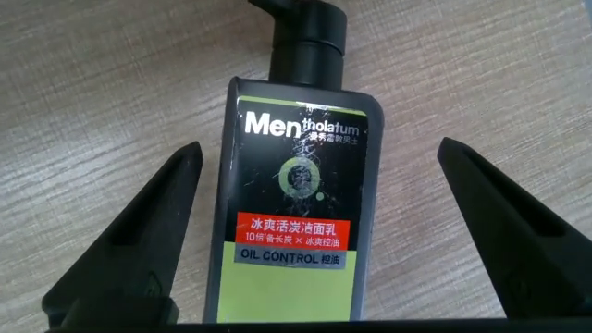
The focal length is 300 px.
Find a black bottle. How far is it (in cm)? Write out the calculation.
Pixel: (302, 134)
Edge pixels: (221, 157), (377, 173)
Span in pixels = √((377 − 221)² + (173 − 157)²) = 157 px
True span ≈ 5.7 cm
Distance from the camera = focal length × true span ÷ span in pixels = 300 × 5.7 ÷ 157 = 10.9 cm
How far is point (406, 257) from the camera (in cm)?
17.0
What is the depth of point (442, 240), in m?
0.171
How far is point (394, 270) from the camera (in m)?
0.170
